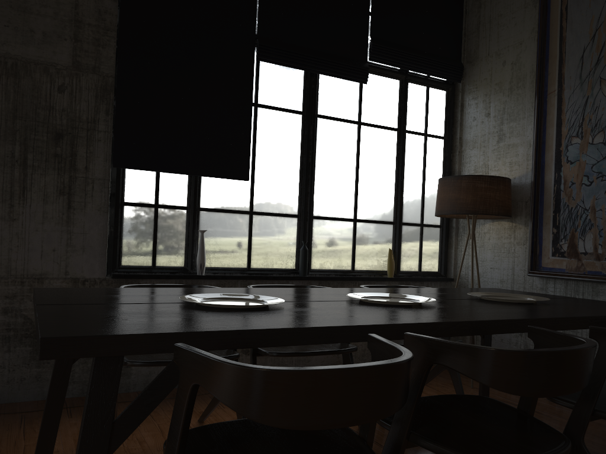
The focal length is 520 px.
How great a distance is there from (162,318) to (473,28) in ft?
17.9

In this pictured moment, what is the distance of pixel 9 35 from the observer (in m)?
3.97

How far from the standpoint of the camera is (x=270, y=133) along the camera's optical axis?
510 centimetres

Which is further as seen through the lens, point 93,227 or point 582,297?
point 582,297

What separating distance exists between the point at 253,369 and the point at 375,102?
477cm

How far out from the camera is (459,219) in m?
6.10

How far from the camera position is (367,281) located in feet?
18.2

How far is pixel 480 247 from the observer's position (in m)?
5.80

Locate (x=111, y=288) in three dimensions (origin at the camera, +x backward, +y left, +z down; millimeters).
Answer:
(-3131, 1143, 268)

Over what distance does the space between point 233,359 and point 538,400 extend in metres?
3.03

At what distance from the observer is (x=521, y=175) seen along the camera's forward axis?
5.36m

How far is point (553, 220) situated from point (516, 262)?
0.61 meters

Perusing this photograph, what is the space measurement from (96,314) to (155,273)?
253 centimetres

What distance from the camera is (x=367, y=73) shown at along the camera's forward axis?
5.47 m

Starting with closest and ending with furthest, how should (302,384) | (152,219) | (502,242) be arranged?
1. (302,384)
2. (152,219)
3. (502,242)

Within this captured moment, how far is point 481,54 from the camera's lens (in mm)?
5905

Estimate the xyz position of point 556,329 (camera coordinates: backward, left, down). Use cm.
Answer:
(-267, -129, 44)

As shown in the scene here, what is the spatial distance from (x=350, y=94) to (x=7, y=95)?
125 inches

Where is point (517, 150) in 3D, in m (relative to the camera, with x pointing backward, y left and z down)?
(-5.42, -2.21, -0.97)

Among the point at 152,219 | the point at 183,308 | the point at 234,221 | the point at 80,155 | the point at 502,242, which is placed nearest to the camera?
the point at 183,308

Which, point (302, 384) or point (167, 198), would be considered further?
point (167, 198)

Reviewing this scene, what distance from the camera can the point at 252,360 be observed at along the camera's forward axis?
3538 millimetres

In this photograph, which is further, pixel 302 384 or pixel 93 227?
pixel 93 227
